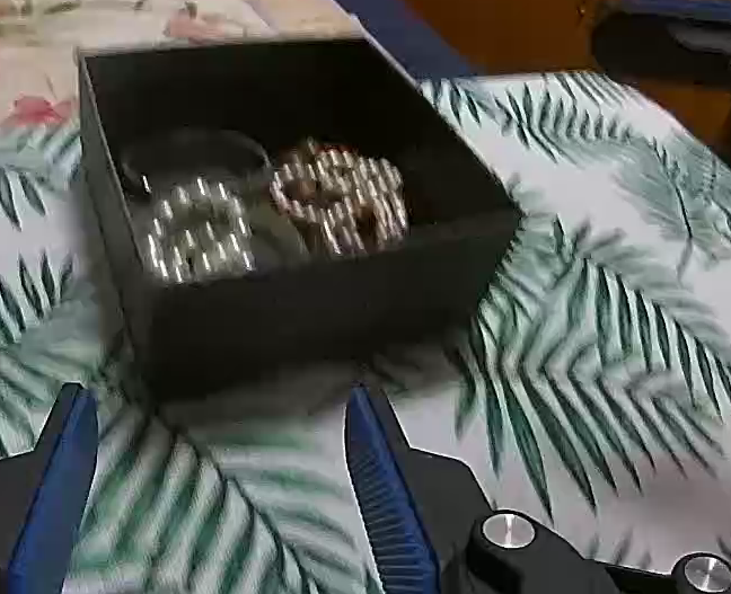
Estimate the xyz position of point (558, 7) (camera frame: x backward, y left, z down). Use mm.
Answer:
(-1459, -469, -643)

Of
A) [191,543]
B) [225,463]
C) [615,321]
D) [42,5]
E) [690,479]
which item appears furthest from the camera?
[42,5]

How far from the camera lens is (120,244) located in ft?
0.688

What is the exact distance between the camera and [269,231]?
0.257 m

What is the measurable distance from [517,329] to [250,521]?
0.439ft

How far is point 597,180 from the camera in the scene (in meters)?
0.368

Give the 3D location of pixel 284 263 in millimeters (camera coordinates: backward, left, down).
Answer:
(-190, 22, -9)

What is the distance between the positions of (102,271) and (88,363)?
1.73 inches

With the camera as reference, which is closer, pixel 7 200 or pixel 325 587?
pixel 325 587

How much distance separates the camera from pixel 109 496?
18.9cm

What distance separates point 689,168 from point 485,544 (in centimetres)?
39.0

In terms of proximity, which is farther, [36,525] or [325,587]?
[325,587]

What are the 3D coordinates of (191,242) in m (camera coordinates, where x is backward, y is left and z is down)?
(-0.241, 0.062, -0.019)

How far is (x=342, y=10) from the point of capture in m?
1.154

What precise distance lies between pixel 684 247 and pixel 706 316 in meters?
0.048

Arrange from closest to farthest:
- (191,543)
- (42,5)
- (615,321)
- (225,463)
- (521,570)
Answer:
1. (521,570)
2. (191,543)
3. (225,463)
4. (615,321)
5. (42,5)

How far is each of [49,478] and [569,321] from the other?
0.236 meters

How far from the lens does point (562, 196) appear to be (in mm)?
350

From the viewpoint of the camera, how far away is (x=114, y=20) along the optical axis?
0.973 meters

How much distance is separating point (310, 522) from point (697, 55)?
16.3 centimetres

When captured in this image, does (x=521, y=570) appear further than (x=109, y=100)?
No

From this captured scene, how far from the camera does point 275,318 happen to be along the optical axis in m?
0.206

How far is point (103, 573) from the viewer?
0.173m
